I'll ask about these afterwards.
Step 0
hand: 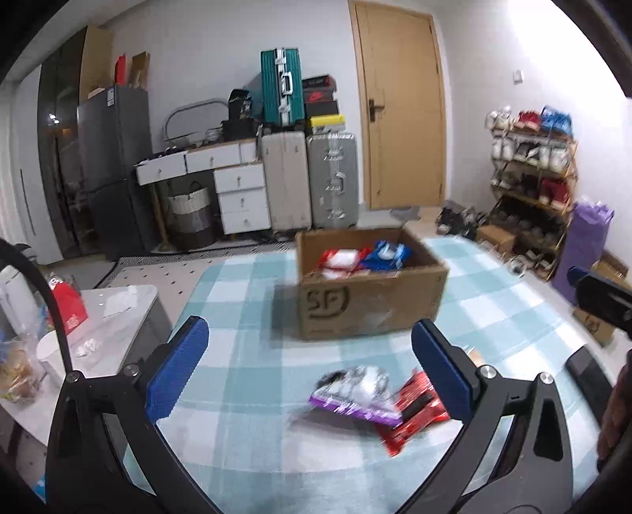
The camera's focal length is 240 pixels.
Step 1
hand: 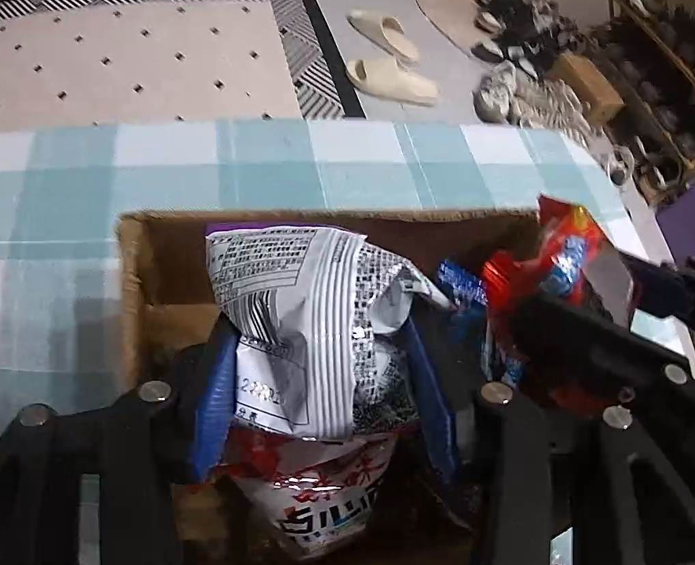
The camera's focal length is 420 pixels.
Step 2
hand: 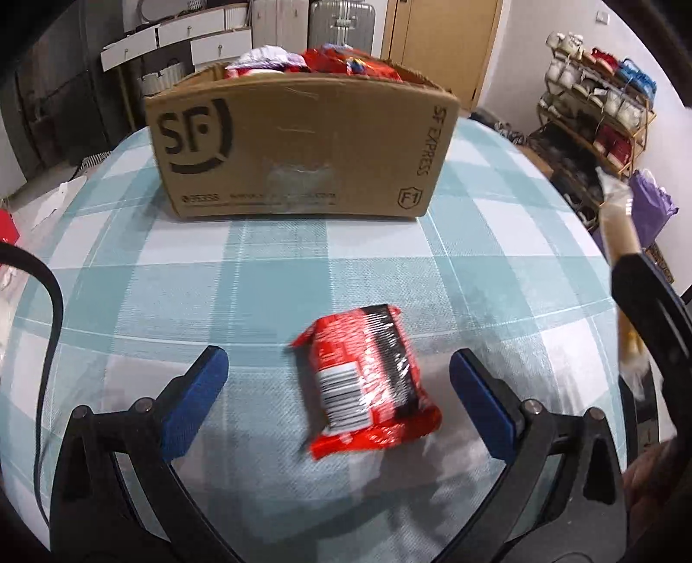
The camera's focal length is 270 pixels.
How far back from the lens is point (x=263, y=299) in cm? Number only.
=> 19.0
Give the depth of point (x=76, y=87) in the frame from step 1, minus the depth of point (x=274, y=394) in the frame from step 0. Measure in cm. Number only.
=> 61.2
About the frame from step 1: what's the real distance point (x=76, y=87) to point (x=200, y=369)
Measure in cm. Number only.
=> 123.8
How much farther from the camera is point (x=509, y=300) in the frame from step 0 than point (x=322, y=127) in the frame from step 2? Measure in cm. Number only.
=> 27.2
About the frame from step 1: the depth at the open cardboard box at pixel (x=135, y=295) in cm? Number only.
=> 16.8
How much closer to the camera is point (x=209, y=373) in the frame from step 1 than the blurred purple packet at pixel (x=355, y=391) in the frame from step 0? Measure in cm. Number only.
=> 14.9
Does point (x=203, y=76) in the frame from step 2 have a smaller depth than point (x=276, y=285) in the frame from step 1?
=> no
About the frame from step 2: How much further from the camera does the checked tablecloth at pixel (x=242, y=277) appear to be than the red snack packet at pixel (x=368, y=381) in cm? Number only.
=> 7.1
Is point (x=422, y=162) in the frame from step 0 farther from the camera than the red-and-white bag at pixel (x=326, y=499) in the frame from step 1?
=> yes
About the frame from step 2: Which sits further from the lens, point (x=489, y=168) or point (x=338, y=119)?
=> point (x=489, y=168)
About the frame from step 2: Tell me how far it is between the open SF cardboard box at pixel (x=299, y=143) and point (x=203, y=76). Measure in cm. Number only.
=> 18.2
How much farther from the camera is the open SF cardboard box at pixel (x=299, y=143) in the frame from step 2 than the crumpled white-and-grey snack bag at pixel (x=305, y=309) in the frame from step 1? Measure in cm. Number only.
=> 5.4
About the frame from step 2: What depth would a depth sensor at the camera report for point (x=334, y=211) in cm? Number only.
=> 21.8
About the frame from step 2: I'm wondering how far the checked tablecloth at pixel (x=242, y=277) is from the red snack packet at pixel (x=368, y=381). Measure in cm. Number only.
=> 12.6
